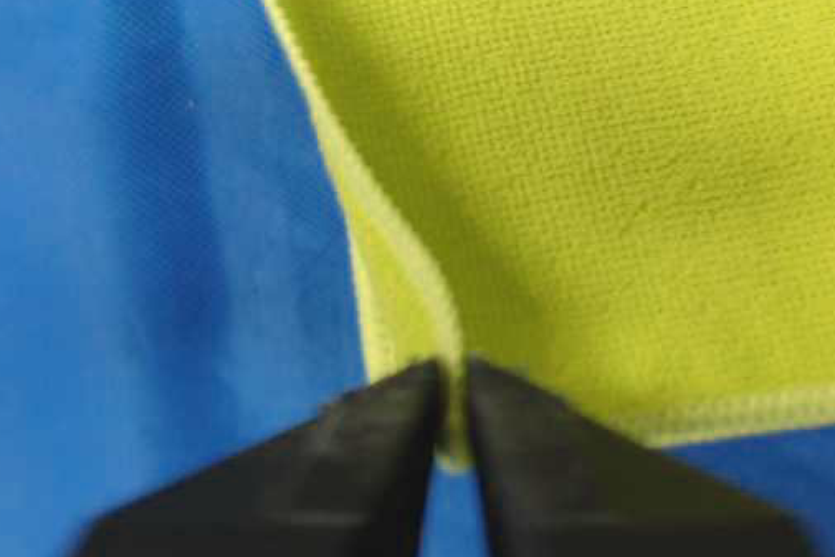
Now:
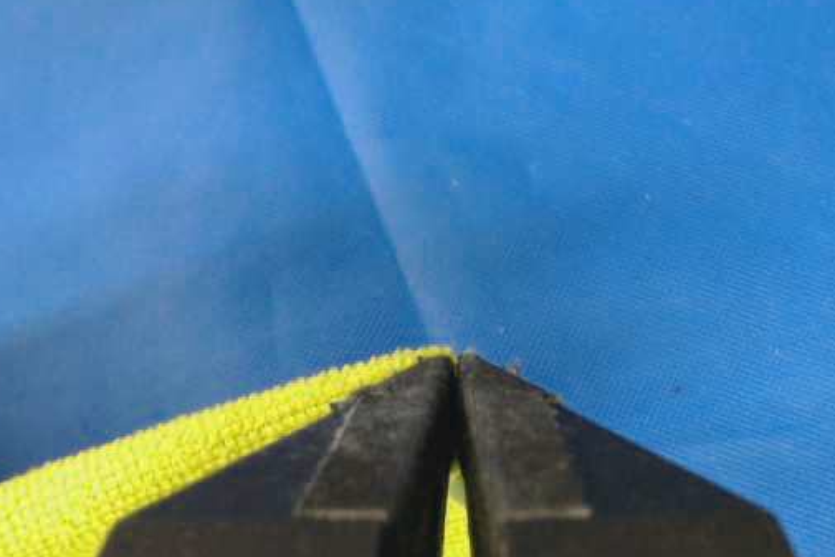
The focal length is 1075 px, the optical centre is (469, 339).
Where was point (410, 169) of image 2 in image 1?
out of view
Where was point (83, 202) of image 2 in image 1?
out of view
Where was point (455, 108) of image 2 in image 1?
out of view
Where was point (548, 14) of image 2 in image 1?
out of view
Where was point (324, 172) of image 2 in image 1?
out of view
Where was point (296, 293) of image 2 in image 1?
out of view
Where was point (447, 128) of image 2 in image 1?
out of view
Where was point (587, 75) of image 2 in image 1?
out of view
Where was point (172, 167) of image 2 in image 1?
out of view
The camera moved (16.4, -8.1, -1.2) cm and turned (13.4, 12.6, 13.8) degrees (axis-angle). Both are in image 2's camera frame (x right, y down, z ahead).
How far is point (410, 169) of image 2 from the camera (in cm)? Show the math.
In image 1: out of view, so can't triangulate
Depth by eye ≈ 27.6 cm
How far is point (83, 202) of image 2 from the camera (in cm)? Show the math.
In image 1: out of view, so can't triangulate
Depth by eye ≈ 27.0 cm
